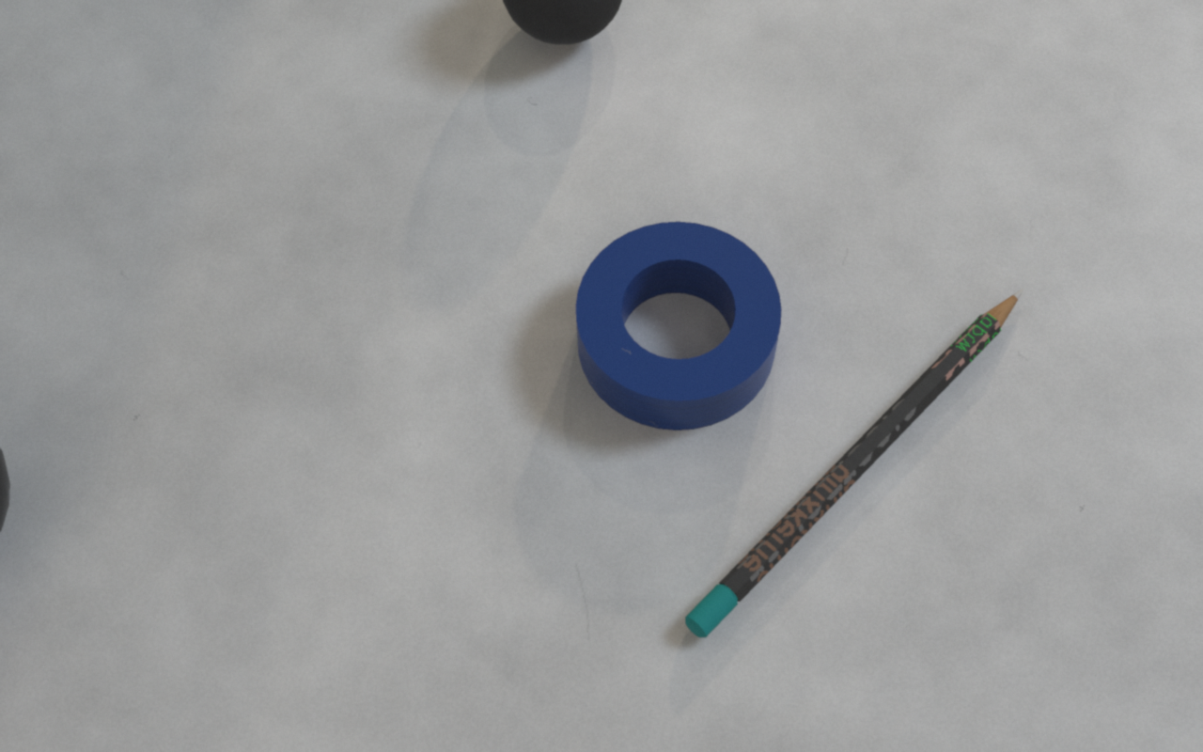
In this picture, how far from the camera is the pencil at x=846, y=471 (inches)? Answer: 16.2 inches
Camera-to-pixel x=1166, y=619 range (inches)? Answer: 15.7 inches
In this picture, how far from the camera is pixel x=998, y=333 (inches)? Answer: 17.1 inches
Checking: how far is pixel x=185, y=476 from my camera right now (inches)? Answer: 16.6 inches
